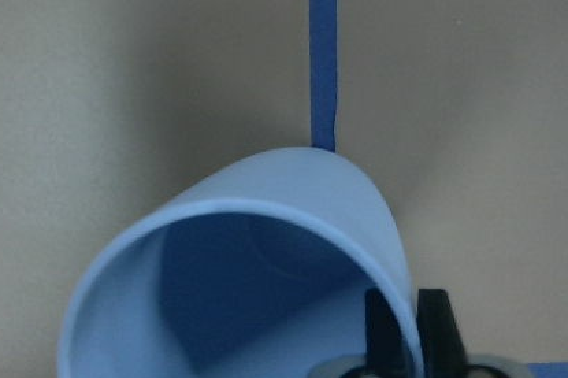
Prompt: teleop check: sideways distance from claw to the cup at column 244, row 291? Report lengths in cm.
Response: Left by 5.1 centimetres

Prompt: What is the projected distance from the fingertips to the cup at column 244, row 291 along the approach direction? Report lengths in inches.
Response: 2.2 inches

